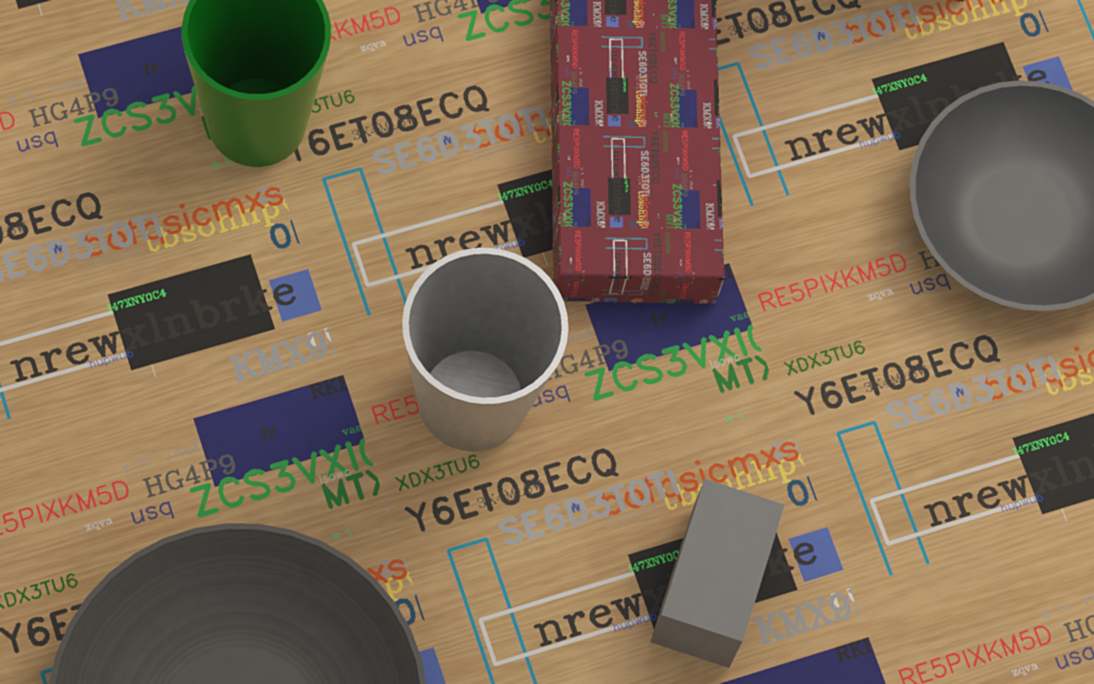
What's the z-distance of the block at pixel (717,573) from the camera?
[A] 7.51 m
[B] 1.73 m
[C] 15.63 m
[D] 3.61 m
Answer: B
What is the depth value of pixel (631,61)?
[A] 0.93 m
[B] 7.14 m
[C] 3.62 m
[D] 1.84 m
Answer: D
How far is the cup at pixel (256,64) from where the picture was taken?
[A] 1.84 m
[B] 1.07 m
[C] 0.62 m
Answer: A
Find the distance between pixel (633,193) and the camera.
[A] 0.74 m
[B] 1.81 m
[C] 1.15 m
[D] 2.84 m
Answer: B
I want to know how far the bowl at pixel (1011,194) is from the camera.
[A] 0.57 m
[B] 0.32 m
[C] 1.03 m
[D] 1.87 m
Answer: D
